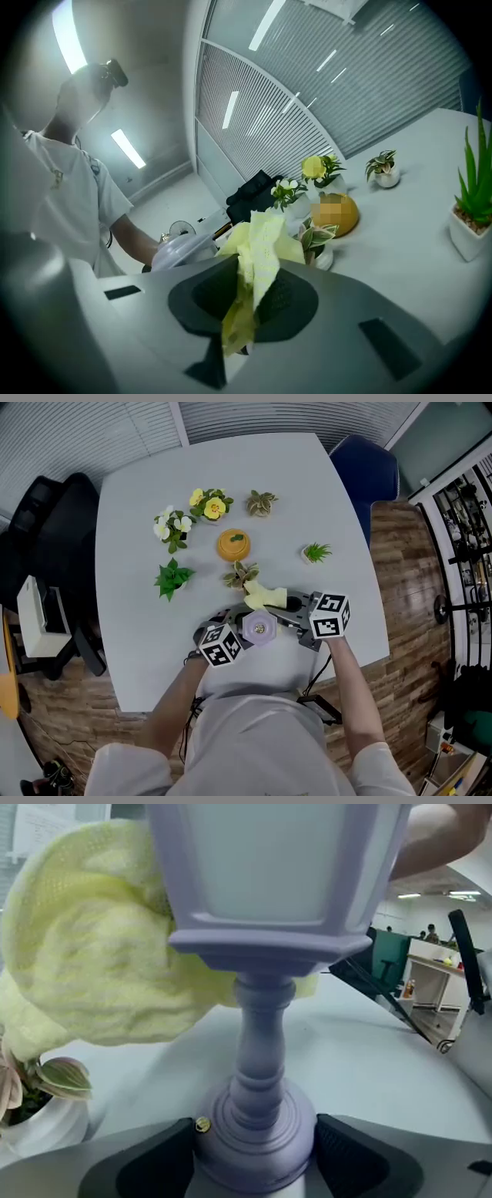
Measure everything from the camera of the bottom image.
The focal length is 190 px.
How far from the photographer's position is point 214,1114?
0.310ft

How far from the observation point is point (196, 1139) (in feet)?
0.283

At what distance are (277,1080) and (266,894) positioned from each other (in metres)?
0.061

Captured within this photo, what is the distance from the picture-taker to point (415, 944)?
6.089ft

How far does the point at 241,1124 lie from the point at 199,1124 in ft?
0.108

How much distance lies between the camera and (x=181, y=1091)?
0.135 meters

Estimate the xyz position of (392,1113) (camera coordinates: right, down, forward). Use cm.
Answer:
(11.0, 8.2, 10.3)

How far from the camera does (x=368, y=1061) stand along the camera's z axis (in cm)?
16.2

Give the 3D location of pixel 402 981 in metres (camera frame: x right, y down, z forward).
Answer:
(2.102, -0.319, 2.115)

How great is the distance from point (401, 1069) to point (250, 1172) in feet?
0.575

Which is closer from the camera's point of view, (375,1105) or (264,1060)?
(264,1060)

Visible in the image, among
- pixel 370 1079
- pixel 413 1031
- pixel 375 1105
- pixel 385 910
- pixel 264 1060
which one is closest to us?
pixel 264 1060

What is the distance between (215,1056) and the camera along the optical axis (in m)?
0.178

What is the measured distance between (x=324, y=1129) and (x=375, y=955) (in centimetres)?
271.1

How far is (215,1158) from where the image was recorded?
0.259 feet

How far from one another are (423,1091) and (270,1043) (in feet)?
0.567

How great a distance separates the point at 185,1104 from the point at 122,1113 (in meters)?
0.049

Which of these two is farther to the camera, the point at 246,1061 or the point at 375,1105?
the point at 375,1105

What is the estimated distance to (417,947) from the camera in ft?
6.059

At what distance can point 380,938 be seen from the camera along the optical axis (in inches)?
81.05

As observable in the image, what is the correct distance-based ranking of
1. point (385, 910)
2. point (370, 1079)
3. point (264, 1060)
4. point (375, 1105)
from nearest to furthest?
1. point (264, 1060)
2. point (375, 1105)
3. point (370, 1079)
4. point (385, 910)

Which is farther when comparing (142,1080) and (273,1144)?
(142,1080)

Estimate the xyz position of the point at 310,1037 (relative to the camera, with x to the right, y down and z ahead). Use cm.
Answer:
(7.5, 4.1, 20.9)
